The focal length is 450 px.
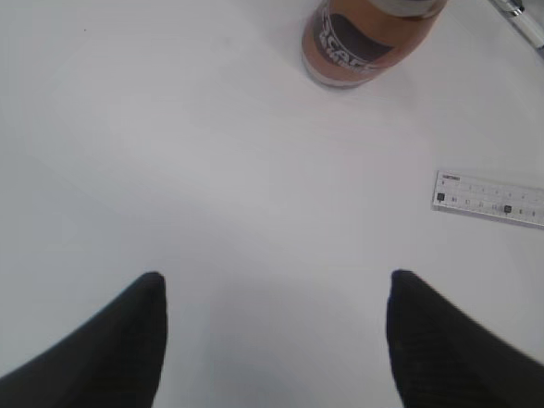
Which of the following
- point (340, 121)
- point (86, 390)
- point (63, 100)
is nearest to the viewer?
point (86, 390)

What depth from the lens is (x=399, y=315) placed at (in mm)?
111

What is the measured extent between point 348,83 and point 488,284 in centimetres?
18.0

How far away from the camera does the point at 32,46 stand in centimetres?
27.9

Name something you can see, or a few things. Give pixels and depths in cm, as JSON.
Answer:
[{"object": "ruler", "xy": [496, 201], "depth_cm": 33.5}, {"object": "coffee bottle", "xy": [365, 26], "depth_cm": 21.9}]

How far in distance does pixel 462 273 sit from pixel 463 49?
0.532 feet

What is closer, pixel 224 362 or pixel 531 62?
pixel 224 362

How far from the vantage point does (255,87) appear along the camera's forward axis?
0.303 meters

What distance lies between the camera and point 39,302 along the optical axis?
0.283 metres

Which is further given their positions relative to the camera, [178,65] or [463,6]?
[463,6]

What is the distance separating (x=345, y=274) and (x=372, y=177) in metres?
0.070

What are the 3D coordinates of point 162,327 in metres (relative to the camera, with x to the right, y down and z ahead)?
(-0.027, 0.031, 0.115)

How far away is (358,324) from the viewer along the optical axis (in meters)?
0.320

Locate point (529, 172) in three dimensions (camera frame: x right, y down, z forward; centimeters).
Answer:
(19.1, -2.4, 34.1)

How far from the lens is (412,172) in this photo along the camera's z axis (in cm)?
32.5

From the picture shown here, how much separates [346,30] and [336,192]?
118 mm

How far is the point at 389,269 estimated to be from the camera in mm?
323

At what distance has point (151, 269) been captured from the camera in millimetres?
295
